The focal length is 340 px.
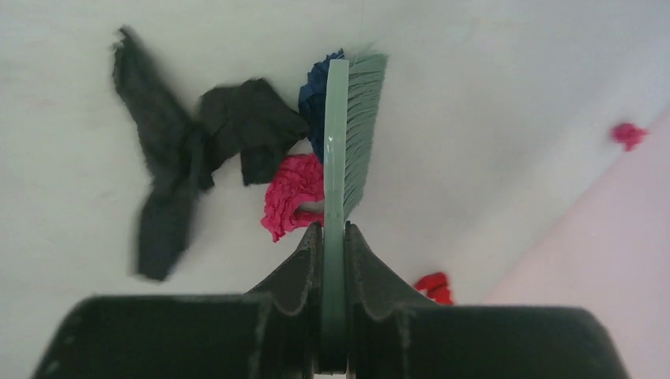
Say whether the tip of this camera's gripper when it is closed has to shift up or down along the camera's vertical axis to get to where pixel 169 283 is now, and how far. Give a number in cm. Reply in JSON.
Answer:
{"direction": "down", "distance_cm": 5.1}

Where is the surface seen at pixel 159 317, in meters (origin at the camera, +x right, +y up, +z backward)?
(-0.017, -0.012, -0.033)

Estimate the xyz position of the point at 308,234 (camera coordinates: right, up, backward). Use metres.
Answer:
(-0.011, -0.017, -0.126)

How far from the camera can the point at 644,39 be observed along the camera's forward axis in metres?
0.361

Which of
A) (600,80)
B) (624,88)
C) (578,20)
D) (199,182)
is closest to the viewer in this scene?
(199,182)

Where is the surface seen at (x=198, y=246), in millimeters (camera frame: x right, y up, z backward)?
(-99, -40, -241)

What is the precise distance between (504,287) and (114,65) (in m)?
0.562

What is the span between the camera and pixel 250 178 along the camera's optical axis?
21.8 cm

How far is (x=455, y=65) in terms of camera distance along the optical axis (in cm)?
25.9

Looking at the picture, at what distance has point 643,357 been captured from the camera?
402mm

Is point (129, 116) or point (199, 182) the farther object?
point (199, 182)

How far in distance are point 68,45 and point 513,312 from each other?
19.5cm

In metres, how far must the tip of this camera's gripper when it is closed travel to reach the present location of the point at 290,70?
0.106

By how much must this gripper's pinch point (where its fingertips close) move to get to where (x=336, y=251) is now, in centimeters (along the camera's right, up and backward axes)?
(0.1, -0.3, 4.1)

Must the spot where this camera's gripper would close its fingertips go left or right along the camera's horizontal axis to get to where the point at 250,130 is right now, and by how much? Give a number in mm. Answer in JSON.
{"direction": "left", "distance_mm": 49}

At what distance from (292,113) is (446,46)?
0.129m

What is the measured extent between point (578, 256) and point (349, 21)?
1.570 feet

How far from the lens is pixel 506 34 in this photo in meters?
0.267

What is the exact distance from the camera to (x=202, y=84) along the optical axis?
7.24 inches

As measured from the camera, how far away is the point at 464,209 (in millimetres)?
377

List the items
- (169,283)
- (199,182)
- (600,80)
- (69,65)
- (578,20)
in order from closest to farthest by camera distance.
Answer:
(69,65), (199,182), (169,283), (578,20), (600,80)

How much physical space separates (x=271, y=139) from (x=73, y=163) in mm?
103

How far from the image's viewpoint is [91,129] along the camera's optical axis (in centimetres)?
17.1

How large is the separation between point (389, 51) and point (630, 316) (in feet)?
1.506

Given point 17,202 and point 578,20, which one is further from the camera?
point 578,20

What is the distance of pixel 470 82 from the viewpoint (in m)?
0.277

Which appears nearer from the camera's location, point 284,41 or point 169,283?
point 284,41
